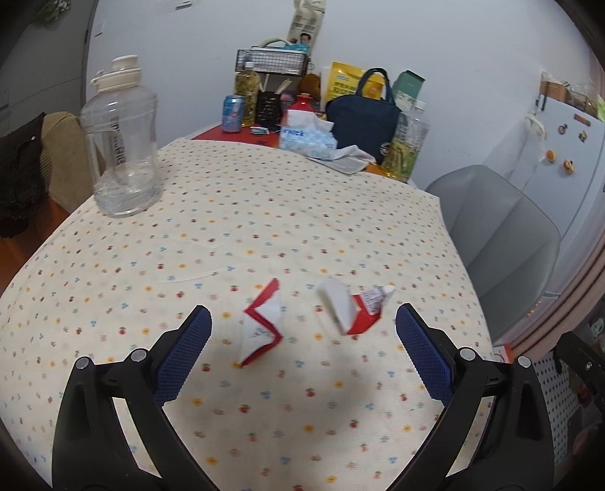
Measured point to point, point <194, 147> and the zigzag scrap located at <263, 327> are 47.9cm apart.
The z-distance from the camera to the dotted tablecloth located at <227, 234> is 28.5cm.
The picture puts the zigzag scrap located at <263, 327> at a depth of 19.5cm.
